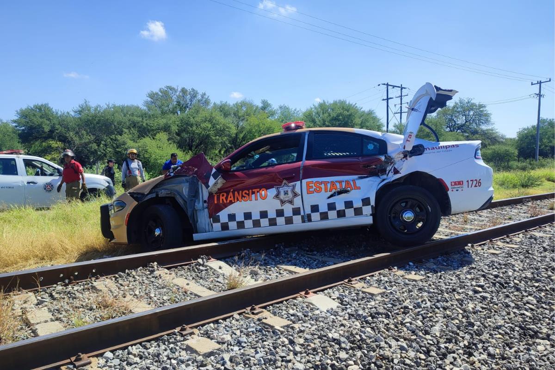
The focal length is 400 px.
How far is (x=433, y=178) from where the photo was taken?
5605 mm

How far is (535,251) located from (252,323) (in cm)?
474

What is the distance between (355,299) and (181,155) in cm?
3248

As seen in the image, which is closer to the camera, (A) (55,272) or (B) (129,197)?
(A) (55,272)

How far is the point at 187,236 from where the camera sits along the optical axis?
19.5 ft

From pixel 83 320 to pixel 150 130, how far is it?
136 ft

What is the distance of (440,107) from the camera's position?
6.10 metres

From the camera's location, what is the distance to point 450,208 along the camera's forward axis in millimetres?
5586

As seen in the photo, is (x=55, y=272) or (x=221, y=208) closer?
(x=55, y=272)

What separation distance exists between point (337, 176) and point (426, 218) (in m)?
1.34

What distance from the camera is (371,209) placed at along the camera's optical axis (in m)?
5.37

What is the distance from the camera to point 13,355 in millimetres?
2410

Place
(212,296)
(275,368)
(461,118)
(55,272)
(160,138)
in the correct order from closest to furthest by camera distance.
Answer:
(275,368) < (212,296) < (55,272) < (160,138) < (461,118)

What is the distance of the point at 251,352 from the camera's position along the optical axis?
2.73 meters

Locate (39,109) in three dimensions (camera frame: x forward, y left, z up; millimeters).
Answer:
(44219, 26469, 8395)

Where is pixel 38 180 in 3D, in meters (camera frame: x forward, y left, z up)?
(10.74, 6.44, 0.13)

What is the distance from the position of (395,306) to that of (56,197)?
10.2m

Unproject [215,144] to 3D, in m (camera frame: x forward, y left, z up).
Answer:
(42.16, 6.58, 4.23)

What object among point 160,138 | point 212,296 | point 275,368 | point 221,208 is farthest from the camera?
point 160,138

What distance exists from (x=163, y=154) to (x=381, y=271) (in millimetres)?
30610

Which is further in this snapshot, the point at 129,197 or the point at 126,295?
the point at 129,197

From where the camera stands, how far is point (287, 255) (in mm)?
5395

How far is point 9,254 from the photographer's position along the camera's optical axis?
548 centimetres
